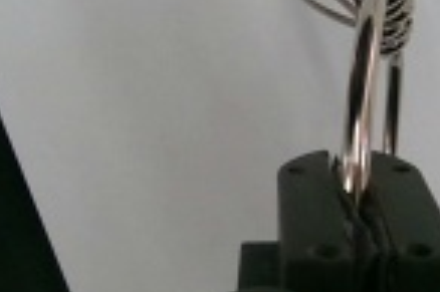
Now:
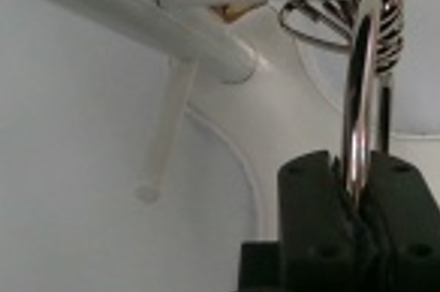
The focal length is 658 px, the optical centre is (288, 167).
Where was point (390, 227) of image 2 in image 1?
on the gripper
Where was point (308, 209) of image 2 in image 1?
on the gripper
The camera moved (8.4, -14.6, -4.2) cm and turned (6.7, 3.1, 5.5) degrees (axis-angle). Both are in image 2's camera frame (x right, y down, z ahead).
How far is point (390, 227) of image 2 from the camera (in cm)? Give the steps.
Same point in image 1: it moves with the camera, so can't triangulate
Estimated depth ≈ 9.1 cm
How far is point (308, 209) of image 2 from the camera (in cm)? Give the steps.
Same point in image 1: it moves with the camera, so can't triangulate
Estimated depth ≈ 9.7 cm
